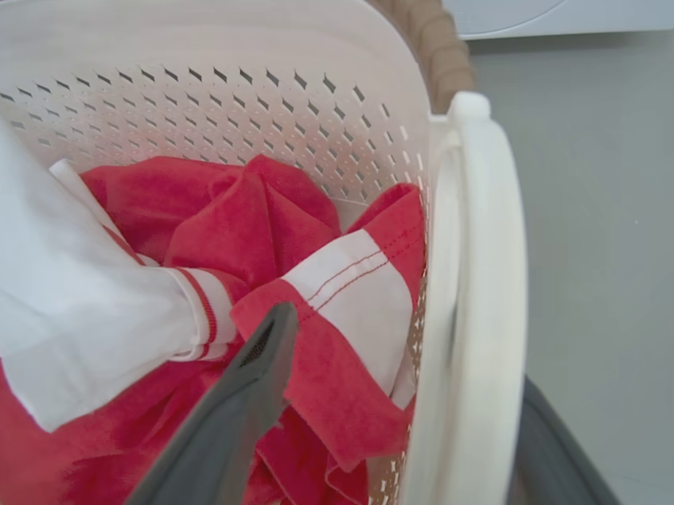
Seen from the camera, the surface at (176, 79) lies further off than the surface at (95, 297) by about 4 centimeters.
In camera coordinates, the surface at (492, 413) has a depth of 6 centimeters.
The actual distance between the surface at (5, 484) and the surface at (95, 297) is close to 9 centimeters.
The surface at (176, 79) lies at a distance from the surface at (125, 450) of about 14 centimeters.
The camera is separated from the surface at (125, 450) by 14 centimeters.
